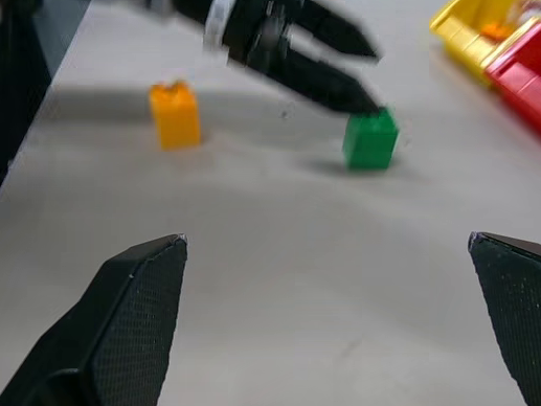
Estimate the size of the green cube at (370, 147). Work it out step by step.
Actual span ≈ 3.8 cm
Edge pixels: (370, 115), (370, 168)
Span in pixels = 168 - 115 = 53 px
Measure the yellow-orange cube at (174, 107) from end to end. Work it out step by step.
Actual span ≈ 4.4 cm
Edge pixels: (171, 86), (180, 147)
Span in pixels = sqrt((180 - 171)^2 + (147 - 86)^2) = 62 px
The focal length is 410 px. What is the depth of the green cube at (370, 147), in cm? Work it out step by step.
Depth = focal length * actual span / span in pixels = 410 * 3.8 / 53 = 29.4 cm
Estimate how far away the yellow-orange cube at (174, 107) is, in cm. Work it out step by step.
Depth = focal length * actual span / span in pixels = 410 * 4.4 / 62 = 29.1 cm
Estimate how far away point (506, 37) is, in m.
0.458
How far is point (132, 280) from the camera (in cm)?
7.0
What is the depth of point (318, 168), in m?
0.298
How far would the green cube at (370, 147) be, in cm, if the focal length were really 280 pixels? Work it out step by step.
Depth = focal length * actual span / span in pixels = 280 * 3.8 / 53 = 20.1 cm
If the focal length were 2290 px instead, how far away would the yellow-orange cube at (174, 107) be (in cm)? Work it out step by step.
Depth = focal length * actual span / span in pixels = 2290 * 4.4 / 62 = 162.5 cm
